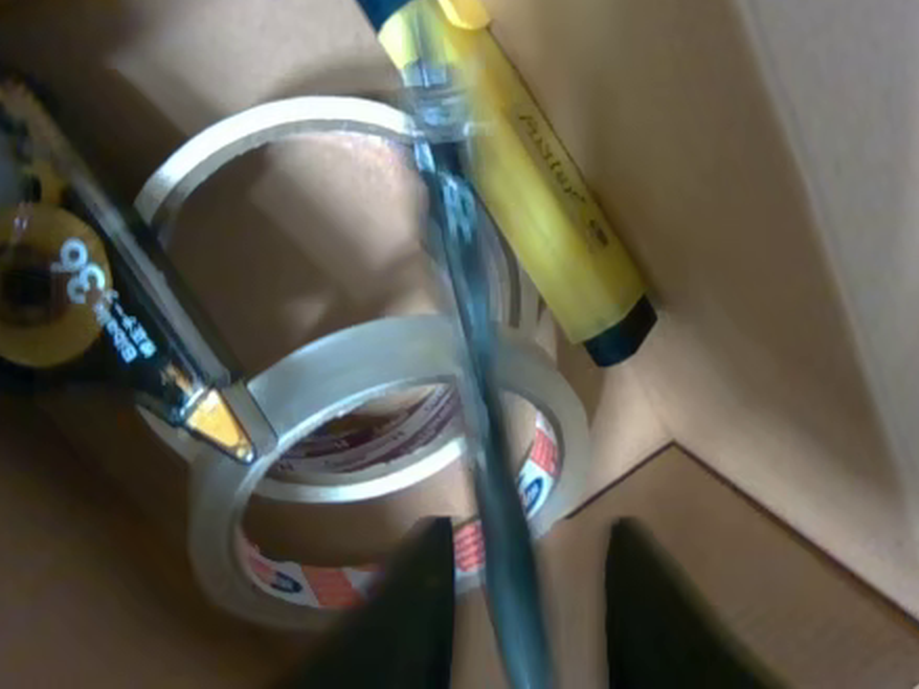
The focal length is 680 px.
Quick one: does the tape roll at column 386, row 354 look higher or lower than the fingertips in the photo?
higher

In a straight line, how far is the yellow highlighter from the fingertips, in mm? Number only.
69

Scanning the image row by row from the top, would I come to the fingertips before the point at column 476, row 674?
yes

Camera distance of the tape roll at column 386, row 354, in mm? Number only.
135

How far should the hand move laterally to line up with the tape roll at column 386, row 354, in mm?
27 to the left

